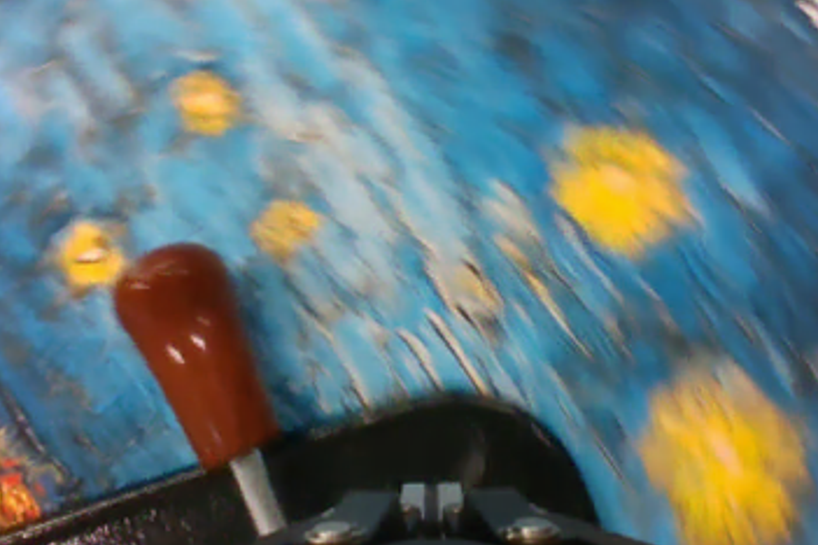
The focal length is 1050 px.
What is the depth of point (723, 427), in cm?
38.3
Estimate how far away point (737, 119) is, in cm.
38.4
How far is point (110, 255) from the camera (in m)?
0.394
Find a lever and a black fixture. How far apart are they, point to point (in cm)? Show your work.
Lever: at (199, 357), depth ≈ 35.0 cm
Black fixture: at (397, 439), depth ≈ 37.6 cm
Offset across the image ≈ 7.2 cm
Depth offset = 37.6 - 35.0 = 2.6 cm
Total distance = sqrt(offset across the image^2 + depth offset^2) = sqrt(7.2^2 + 2.6^2) = 7.7 cm
